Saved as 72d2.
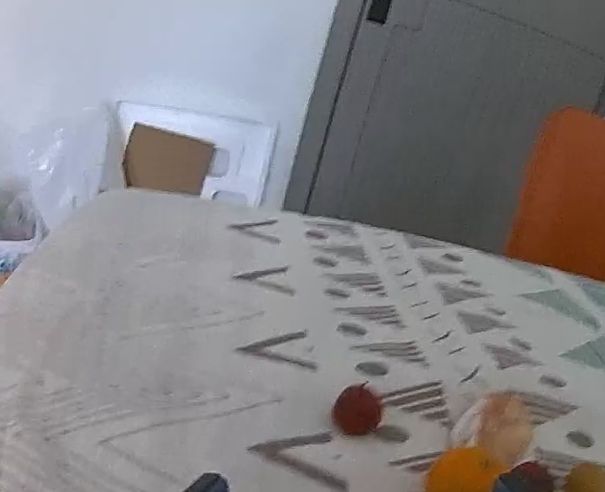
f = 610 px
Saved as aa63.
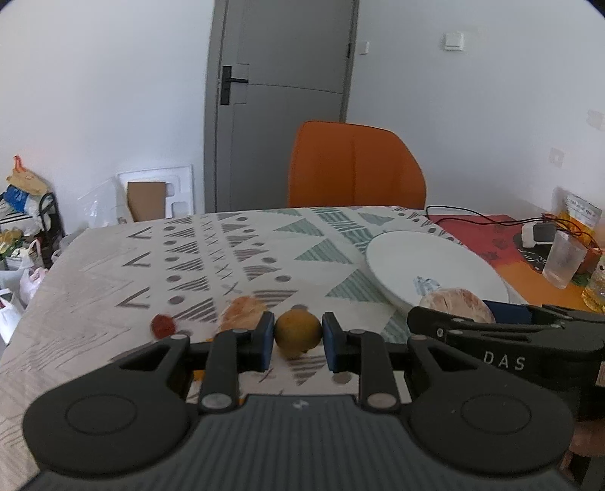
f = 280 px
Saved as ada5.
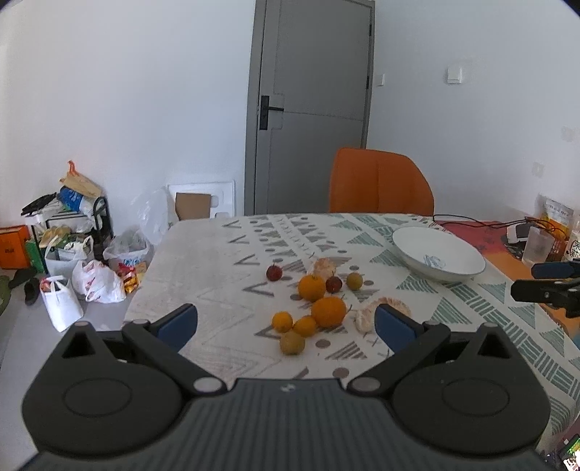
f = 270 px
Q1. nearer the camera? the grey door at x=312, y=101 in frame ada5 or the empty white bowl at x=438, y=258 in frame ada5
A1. the empty white bowl

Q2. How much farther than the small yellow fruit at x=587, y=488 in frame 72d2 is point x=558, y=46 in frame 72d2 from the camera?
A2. 1.37 meters

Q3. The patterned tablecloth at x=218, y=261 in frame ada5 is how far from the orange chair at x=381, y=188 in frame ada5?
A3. 0.77 meters

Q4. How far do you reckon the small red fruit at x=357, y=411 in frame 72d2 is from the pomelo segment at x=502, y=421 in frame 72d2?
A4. 0.08 meters

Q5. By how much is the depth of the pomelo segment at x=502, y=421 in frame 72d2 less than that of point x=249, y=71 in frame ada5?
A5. 1.17 meters

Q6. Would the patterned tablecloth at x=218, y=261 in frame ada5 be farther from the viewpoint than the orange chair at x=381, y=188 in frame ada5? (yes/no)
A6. no

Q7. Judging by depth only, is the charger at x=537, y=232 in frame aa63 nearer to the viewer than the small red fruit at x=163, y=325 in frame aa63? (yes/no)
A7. no

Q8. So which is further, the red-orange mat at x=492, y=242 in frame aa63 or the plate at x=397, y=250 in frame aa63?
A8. the red-orange mat

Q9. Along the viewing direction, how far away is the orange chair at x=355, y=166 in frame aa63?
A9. 0.83 meters

